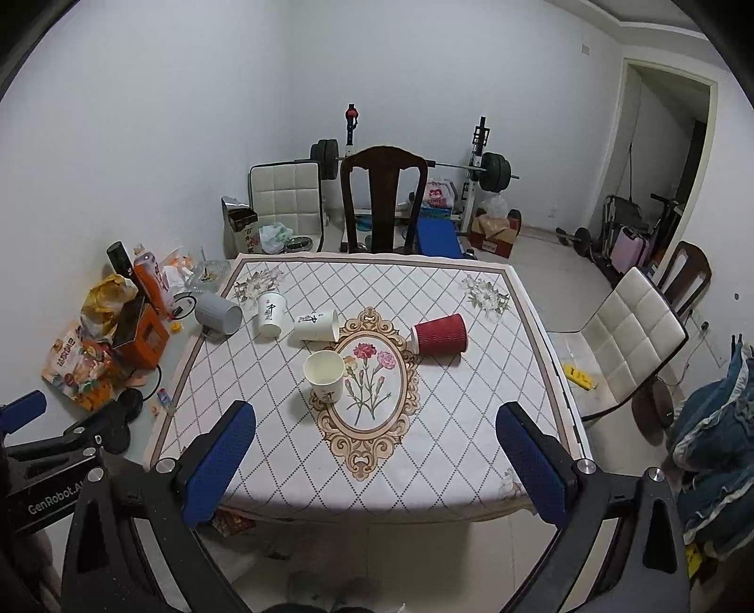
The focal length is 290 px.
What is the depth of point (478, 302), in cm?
76.2
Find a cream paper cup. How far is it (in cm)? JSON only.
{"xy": [324, 376], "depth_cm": 51.9}
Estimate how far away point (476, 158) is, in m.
1.909
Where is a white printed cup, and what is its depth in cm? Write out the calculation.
Pixel: (316, 325)
Edges: (316, 312), (316, 341)
Apparent size = 341 - 312 = 29 px
Real size ≈ 6.2 cm
Depth = focal length * real size / apparent size = 290 * 6.2 / 29 = 62.0 cm
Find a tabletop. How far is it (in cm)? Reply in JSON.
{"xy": [471, 452], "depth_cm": 47.8}
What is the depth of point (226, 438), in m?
0.090
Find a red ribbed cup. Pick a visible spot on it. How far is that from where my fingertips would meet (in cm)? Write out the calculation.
Where the fingertips would meet: pixel (377, 401), depth ≈ 12.9 cm
Red ribbed cup: pixel (439, 335), depth ≈ 59.0 cm
Forward = object depth - fingertip depth = 59.0 - 12.9 = 46.1 cm
Right of the fingertips ≈ 13.2 cm
Down from the fingertips ≈ -0.7 cm
Total distance = sqrt(forward^2 + right^2 + down^2) = sqrt(46.1^2 + 13.2^2 + (-0.7)^2) = 48.0 cm
